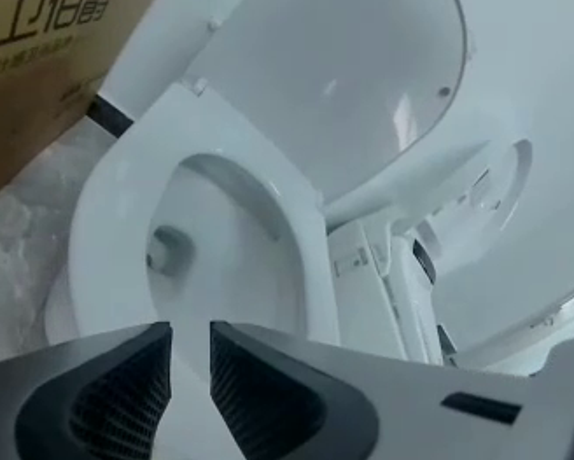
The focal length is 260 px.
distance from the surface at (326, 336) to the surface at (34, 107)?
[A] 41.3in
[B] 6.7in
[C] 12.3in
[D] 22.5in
D
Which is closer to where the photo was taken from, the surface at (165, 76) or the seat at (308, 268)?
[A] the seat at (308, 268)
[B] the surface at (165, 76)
A
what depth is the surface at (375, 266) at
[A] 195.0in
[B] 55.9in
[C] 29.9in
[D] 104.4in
C
